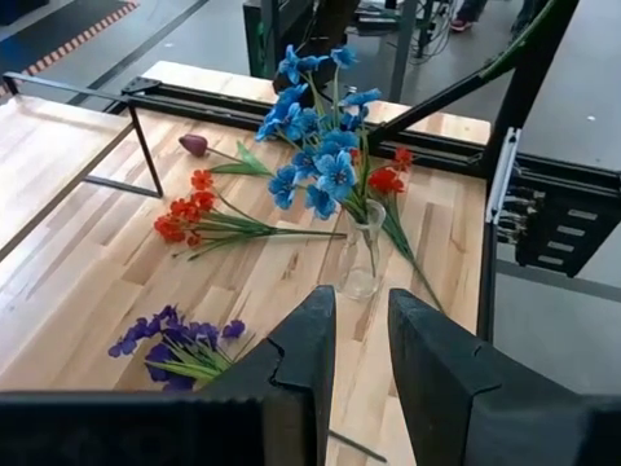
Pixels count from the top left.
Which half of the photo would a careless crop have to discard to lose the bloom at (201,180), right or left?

Left.

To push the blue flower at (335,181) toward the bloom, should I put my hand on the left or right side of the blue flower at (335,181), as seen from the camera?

Right.

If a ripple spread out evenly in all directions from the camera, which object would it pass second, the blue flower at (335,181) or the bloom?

The bloom.

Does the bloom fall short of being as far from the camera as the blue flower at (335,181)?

No.

